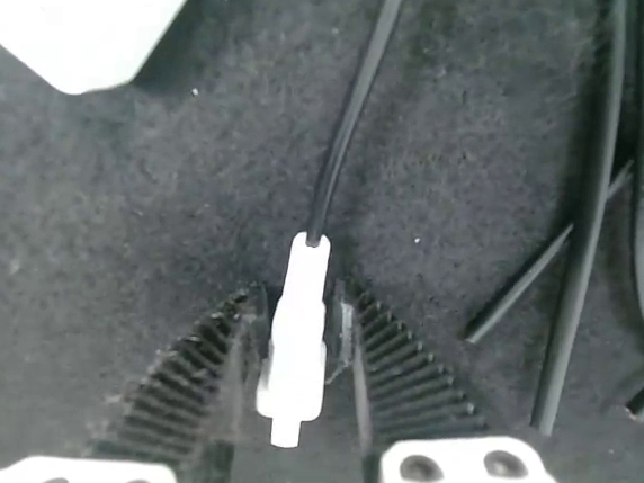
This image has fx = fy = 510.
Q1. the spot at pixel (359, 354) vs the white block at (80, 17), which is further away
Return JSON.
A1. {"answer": "spot at pixel (359, 354)"}

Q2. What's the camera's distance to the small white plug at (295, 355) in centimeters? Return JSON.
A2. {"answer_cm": 11.1}

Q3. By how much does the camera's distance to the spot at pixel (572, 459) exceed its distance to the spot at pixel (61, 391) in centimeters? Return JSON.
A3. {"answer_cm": 2.1}

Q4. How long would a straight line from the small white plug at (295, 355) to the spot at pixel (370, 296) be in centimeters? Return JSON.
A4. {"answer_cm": 2.1}

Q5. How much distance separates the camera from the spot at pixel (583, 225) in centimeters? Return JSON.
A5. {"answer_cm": 11.3}

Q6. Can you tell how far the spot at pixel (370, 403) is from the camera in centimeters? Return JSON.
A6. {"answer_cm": 9.1}

